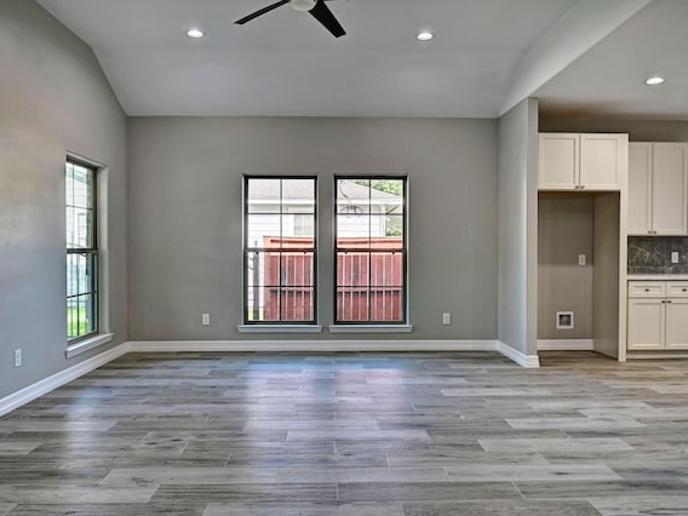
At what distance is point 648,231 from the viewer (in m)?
5.22

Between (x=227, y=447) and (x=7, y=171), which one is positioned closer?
(x=227, y=447)

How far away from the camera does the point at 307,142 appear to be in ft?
18.3

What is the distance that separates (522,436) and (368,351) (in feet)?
8.72

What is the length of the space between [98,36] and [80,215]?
166cm

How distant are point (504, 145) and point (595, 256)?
166 cm

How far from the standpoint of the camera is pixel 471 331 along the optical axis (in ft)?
18.5

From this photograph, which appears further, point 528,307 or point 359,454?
point 528,307

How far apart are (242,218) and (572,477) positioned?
4224 millimetres

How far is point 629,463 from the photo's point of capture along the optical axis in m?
2.61

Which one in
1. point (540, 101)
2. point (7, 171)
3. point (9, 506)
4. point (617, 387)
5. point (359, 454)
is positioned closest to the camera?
point (9, 506)

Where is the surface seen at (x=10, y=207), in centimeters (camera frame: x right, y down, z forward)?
(-240, -36, 346)

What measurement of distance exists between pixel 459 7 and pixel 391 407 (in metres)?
3.16

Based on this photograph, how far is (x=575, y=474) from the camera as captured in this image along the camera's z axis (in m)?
2.48

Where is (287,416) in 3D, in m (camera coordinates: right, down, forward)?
(-0.39, 1.11, 3.36)

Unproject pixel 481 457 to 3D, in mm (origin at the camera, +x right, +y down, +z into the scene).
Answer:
(772, 1120, 2691)

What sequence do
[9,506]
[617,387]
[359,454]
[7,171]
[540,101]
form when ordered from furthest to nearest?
1. [540,101]
2. [617,387]
3. [7,171]
4. [359,454]
5. [9,506]

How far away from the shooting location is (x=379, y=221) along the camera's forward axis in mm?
5709

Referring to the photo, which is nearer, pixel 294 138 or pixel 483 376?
pixel 483 376

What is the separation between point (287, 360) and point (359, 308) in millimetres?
1110

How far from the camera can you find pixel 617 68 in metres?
3.90

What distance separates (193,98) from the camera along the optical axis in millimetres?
5251

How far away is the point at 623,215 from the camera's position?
500cm
